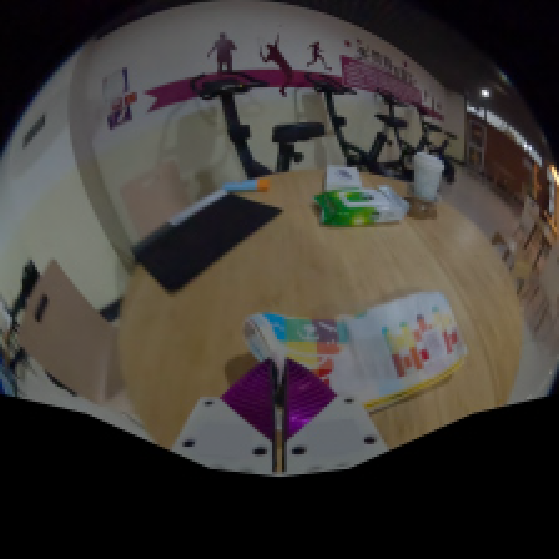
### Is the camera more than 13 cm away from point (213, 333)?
Yep.

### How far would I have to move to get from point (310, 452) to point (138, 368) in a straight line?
29.4 cm.

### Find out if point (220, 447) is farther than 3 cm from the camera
Yep.

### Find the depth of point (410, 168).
243.4 cm.

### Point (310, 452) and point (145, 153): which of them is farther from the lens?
Point (145, 153).

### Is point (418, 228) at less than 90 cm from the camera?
Yep.

